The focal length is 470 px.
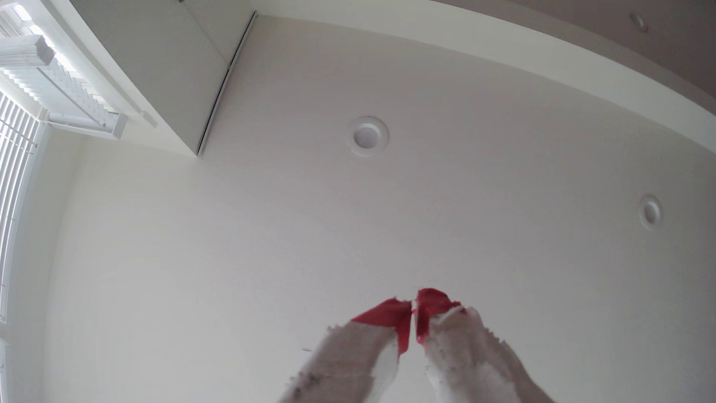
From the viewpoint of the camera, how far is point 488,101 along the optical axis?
0.640 meters

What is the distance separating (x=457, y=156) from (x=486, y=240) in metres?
0.120

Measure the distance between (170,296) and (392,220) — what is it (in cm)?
32.3

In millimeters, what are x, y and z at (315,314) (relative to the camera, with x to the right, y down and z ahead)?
(-54, 143, 574)

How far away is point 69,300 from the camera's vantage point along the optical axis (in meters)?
0.578

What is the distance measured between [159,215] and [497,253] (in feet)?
1.543

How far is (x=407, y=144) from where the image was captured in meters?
0.623

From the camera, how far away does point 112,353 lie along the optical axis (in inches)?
22.08

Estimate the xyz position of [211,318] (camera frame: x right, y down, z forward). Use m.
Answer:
(-0.196, 0.155, 0.573)

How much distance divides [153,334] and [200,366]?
0.083m

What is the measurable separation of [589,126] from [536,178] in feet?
0.458

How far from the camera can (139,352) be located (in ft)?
1.844

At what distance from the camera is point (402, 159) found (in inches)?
24.33

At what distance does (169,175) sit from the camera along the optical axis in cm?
61.9

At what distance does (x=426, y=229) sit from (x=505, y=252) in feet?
0.366

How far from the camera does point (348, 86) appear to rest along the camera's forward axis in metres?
0.644

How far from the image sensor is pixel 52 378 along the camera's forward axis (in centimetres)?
55.2

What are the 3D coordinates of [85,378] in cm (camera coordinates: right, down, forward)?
(-43.8, 27.7, 55.1)
